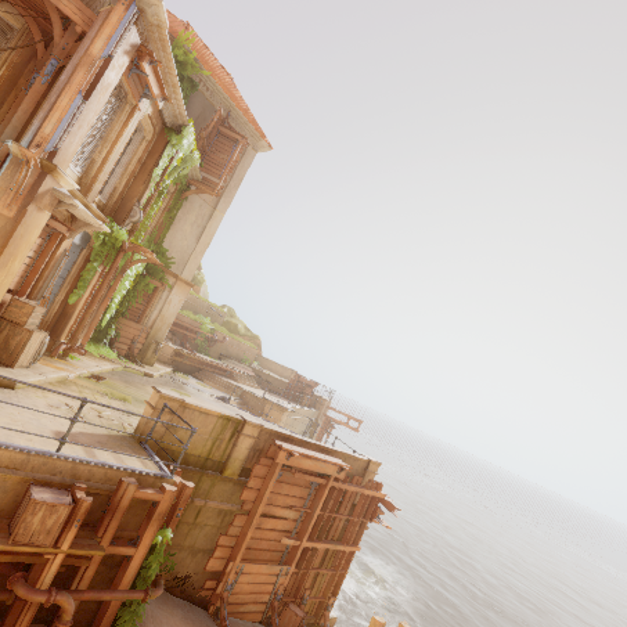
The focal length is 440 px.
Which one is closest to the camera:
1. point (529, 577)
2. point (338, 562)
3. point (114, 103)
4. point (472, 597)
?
point (114, 103)

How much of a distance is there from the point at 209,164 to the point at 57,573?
1812 centimetres

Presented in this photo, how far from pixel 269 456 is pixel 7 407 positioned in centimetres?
588

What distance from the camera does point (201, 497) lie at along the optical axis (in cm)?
1109

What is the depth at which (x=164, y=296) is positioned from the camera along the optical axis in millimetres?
22107

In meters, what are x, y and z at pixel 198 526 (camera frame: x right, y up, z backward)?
(-2.81, -5.33, -11.17)

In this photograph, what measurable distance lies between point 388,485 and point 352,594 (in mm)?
48523

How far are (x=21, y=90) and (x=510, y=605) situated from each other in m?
45.6

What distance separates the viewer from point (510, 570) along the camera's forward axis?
47.8 m

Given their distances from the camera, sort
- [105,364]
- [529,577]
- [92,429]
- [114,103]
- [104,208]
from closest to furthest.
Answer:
[92,429]
[114,103]
[104,208]
[105,364]
[529,577]

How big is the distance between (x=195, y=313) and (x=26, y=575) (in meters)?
26.2

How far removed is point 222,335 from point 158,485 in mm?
24698

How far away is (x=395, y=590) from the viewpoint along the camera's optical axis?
2791cm

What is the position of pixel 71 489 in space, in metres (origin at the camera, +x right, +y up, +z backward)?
(-3.86, -2.86, -7.43)

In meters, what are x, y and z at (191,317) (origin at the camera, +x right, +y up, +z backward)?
(-8.00, -0.35, -30.52)

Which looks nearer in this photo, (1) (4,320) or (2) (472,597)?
(1) (4,320)

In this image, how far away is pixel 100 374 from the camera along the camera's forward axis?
623 inches

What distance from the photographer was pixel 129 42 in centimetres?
1100

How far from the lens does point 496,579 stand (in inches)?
1654

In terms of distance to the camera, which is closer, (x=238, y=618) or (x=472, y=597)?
(x=238, y=618)

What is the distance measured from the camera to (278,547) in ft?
41.3

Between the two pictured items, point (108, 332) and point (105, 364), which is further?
point (108, 332)

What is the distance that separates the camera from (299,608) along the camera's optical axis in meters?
12.8
